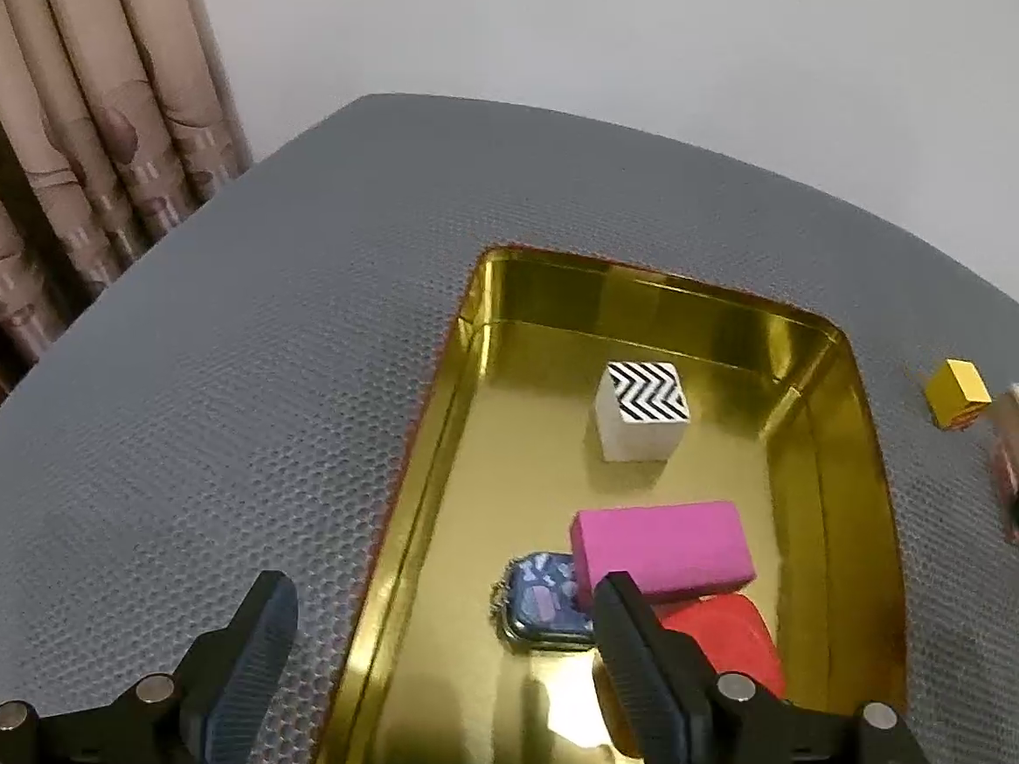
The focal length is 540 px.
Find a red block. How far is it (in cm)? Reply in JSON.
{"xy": [728, 638], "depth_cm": 13.4}
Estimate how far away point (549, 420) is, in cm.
23.5
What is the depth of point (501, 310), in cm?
25.7
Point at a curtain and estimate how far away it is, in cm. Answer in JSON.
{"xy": [38, 109], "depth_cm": 39.9}
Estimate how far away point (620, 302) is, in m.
0.23
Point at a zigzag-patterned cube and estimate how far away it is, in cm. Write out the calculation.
Pixel: (645, 402)
Opposite edges: (642, 361), (642, 461)
Size in the image = 461 - 361 = 100 px
True size ~ 4.2 cm
Distance = focal length * true size / size in the image = 540 * 4.2 / 100 = 22.7 cm
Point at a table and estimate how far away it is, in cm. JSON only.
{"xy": [142, 415], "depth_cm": 26.0}
